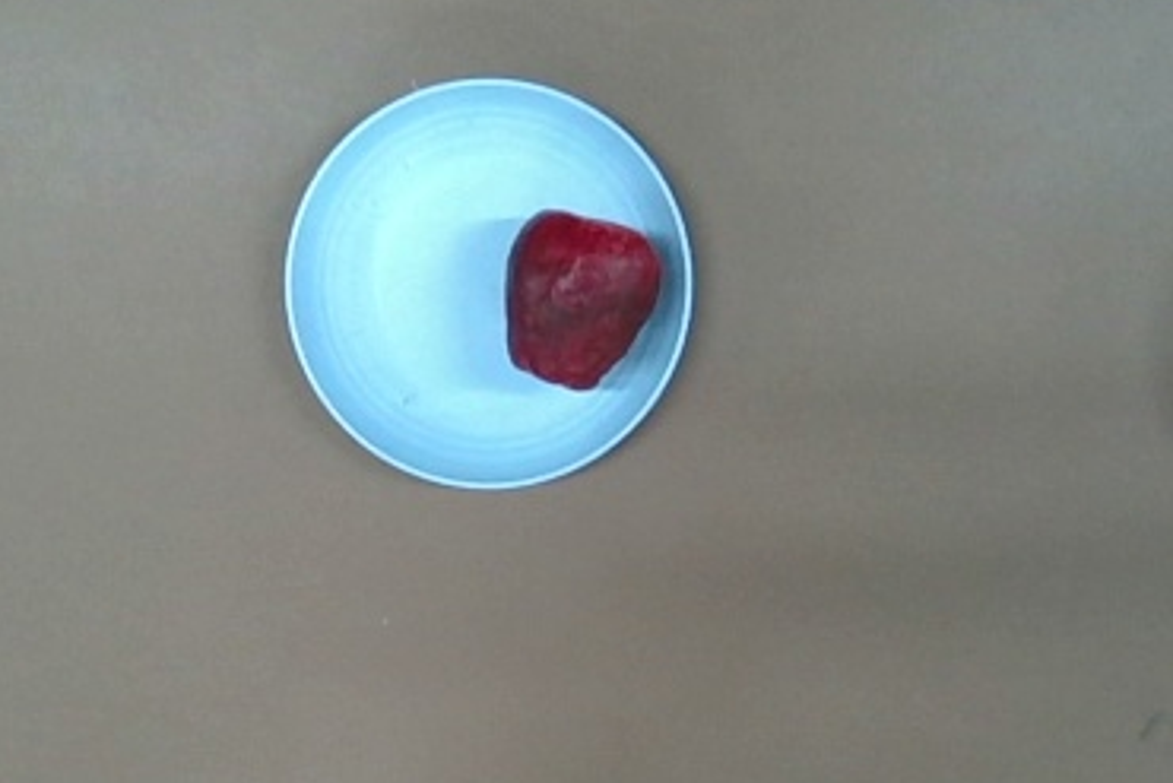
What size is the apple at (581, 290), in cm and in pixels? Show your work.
Real size ≈ 8.0 cm
Edges: (558, 385), (599, 219)
Apparent size = √((599 − 558)² + (385 − 219)²) = 171 px
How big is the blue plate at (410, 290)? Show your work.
Real size ≈ 20.3 cm
Edges: (283, 285), (695, 285)
Apparent size = 695 − 283 = 412 px
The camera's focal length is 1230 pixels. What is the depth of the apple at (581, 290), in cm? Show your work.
Distance from the camera = focal length × real size / apparent size = 1230 × 8.0 / 171 = 57.5 cm
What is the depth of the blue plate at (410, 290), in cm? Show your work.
Distance from the camera = focal length × real size / apparent size = 1230 × 20.3 / 412 = 60.6 cm
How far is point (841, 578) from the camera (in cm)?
64.8
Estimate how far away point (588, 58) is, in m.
0.60
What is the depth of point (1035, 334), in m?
0.62
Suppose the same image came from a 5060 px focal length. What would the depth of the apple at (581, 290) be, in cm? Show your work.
Distance from the camera = focal length × real size / apparent size = 5060 × 8.0 / 171 = 236.7 cm
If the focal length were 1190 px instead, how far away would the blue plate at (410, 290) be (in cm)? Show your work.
Distance from the camera = focal length × real size / apparent size = 1190 × 20.3 / 412 = 58.6 cm
